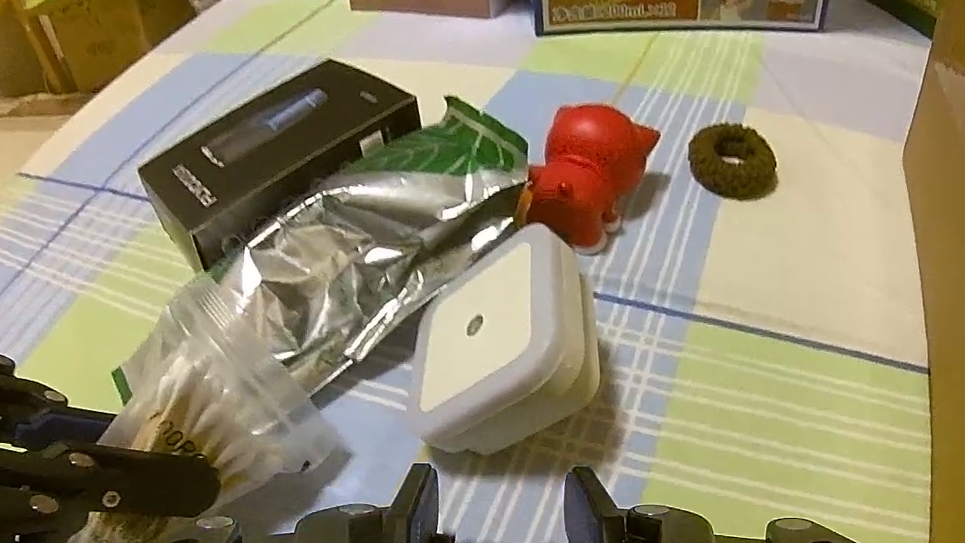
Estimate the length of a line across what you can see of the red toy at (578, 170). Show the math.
Actual size ~ 3.9 cm
Endpoints: (545, 154), (626, 193)
Apparent size = sqrt((626 - 545)**2 + (193 - 154)**2) = 90 px
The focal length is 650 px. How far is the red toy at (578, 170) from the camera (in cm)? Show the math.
Depth = focal length * actual size / apparent size = 650 * 3.9 / 90 = 28.2 cm
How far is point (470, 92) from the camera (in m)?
0.374
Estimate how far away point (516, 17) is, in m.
0.441
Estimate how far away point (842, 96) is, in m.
0.351
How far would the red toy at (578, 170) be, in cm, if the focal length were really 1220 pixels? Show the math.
Depth = focal length * actual size / apparent size = 1220 * 3.9 / 90 = 52.9 cm
